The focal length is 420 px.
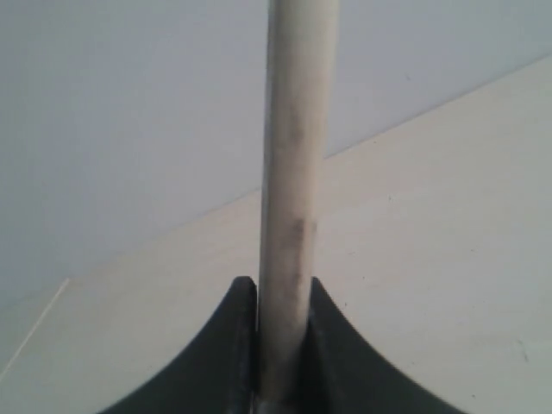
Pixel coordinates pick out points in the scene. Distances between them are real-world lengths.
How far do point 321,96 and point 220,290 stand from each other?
37.8cm

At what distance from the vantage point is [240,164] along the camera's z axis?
1.711 ft

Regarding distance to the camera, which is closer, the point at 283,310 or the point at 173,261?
the point at 283,310

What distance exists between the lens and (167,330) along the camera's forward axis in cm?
42.3

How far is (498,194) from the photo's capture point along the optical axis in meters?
0.312

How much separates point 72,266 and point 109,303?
0.547 feet

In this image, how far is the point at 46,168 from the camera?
22.11 inches

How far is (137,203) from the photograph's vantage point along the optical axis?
579mm

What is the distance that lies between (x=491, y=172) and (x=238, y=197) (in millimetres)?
308

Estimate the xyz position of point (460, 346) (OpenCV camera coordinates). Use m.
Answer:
(0.104, 0.088, 0.241)

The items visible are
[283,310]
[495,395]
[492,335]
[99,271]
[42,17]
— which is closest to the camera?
[283,310]

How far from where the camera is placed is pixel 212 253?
1.615ft

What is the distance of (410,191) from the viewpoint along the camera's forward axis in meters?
0.371

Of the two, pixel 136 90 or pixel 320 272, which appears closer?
pixel 320 272

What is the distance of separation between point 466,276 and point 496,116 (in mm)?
182

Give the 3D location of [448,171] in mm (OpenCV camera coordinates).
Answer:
(148, -16, 363)

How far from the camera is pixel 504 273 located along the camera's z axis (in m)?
0.259

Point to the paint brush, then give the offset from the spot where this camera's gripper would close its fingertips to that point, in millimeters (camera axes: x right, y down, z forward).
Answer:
(289,172), offset (1, -37, -46)
